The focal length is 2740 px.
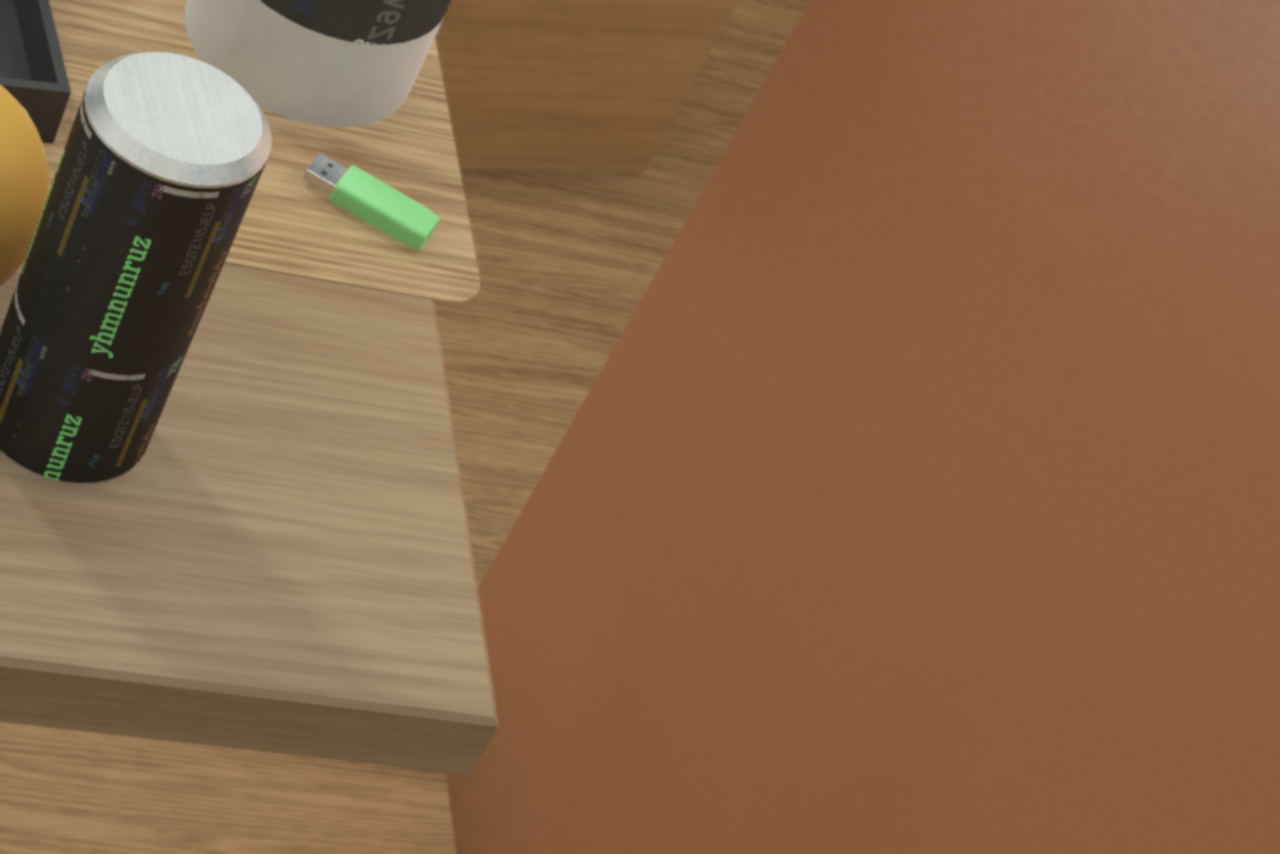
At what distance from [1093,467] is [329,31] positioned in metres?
0.40

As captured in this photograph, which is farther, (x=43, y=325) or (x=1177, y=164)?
(x=1177, y=164)

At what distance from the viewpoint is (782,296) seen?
4.873 ft

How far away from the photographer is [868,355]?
4.536ft

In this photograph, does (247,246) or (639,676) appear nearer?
(247,246)

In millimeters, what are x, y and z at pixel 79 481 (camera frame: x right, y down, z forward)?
(-168, 16, 822)

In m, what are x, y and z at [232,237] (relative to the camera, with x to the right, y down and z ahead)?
(-0.115, -0.054, 0.775)

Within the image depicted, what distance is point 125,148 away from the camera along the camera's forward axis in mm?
738

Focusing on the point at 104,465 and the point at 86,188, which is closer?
the point at 86,188

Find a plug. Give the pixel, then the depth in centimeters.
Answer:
[373, 201], 95.9 centimeters

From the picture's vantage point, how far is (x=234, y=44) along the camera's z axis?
97.4cm

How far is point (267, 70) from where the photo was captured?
97.4cm

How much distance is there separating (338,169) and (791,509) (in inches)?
20.51

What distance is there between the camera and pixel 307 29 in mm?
959

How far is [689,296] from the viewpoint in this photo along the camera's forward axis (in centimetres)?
160.0

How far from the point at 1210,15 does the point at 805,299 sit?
0.36 meters

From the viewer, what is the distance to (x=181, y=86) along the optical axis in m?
0.76

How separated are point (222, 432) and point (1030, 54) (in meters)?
0.55
